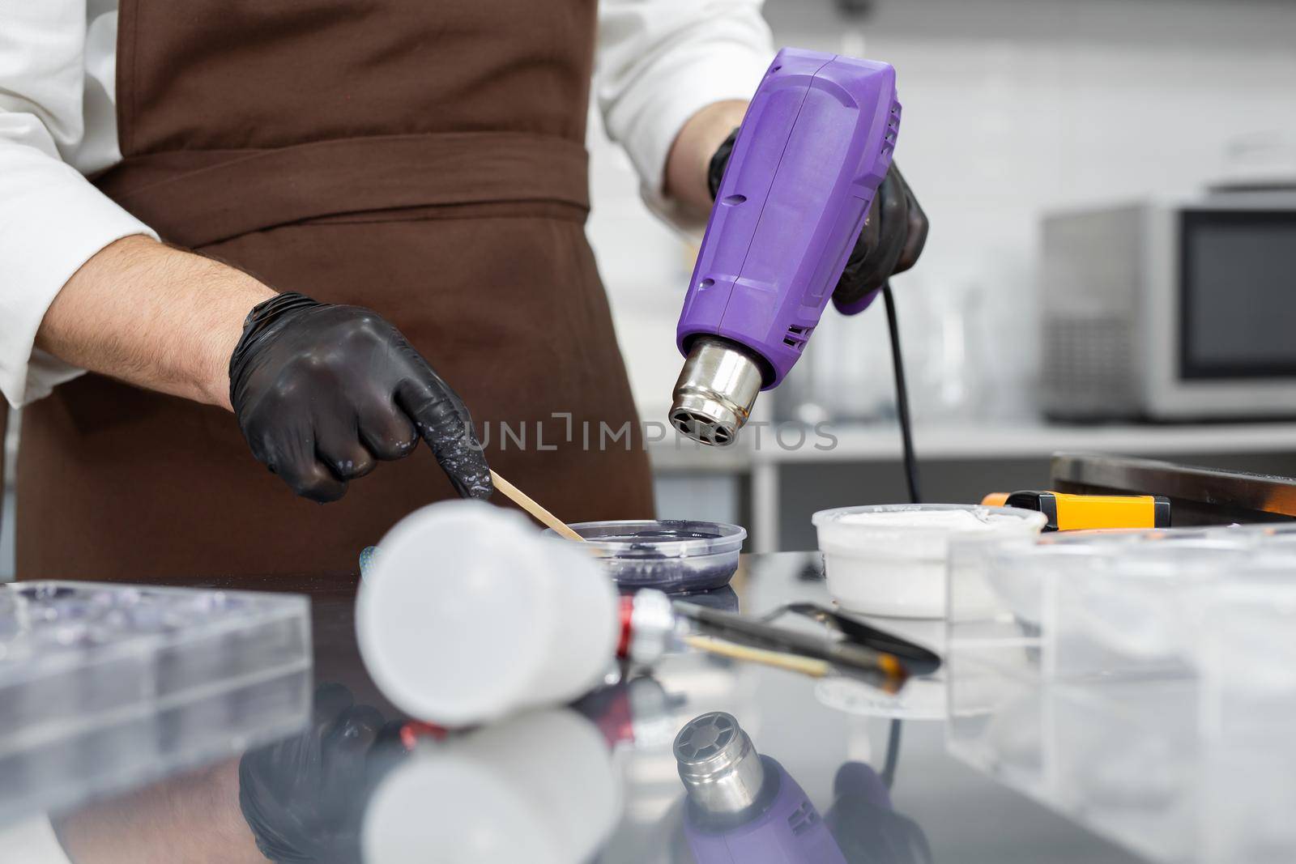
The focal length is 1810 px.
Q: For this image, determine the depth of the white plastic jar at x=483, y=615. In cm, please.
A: Approx. 67.4 cm.
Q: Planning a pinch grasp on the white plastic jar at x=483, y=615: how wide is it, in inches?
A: Approx. 3.3 in.
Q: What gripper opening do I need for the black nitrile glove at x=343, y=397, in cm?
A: Approx. 10.1 cm.
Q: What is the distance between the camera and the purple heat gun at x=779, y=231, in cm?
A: Approx. 100.6 cm.
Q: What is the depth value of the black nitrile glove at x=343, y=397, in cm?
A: Approx. 92.4 cm.
